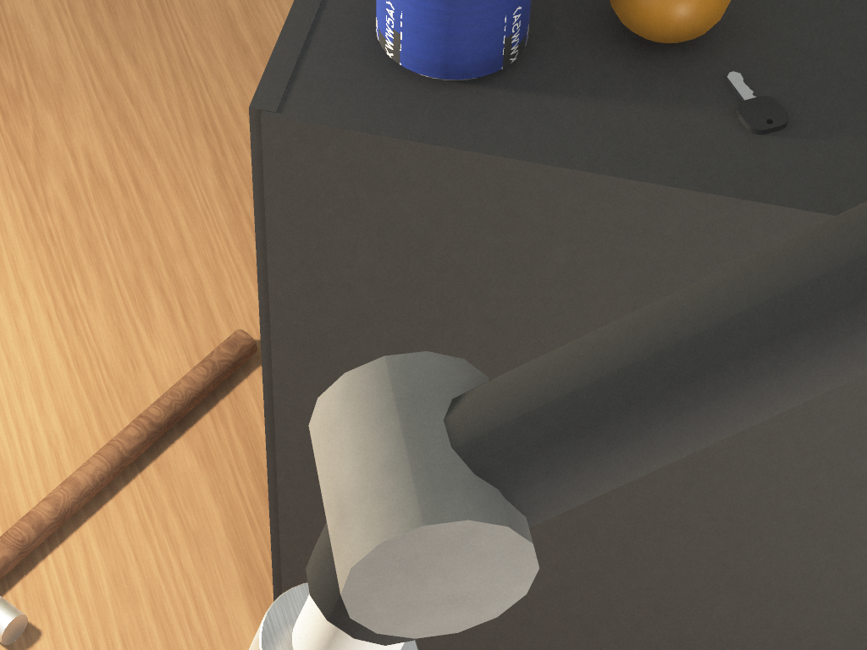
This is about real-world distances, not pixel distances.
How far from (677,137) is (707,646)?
1.419ft

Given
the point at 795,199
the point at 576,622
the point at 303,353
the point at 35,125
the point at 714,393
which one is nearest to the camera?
the point at 714,393

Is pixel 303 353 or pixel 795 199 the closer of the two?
pixel 795 199

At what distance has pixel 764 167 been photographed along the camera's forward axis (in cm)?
108.6

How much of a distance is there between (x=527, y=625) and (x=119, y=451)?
14.88 inches

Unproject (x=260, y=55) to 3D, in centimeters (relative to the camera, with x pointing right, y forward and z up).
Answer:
(-16.8, 194.6, 26.2)

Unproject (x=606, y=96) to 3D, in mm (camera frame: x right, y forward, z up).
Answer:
(97, 1120, 127)

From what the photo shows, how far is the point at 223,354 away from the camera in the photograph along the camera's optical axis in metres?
1.658

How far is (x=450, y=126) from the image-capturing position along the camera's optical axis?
3.608 ft

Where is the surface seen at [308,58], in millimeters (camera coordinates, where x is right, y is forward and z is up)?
(-71, 1133, 150)

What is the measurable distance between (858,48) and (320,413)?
17.58 inches

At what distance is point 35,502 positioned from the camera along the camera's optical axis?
62.33 inches

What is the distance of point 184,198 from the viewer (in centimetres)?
181.3

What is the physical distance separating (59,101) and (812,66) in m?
0.944

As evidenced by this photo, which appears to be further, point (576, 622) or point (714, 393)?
point (576, 622)

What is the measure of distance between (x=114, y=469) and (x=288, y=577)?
222mm

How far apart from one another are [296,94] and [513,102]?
0.120 meters

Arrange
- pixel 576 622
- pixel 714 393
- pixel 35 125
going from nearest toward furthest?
pixel 714 393 < pixel 576 622 < pixel 35 125

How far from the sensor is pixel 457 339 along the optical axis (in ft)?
3.947

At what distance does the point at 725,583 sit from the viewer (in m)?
1.324

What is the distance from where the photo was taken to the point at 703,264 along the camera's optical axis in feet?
3.646

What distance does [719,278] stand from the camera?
0.834 meters

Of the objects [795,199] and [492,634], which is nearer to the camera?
[795,199]
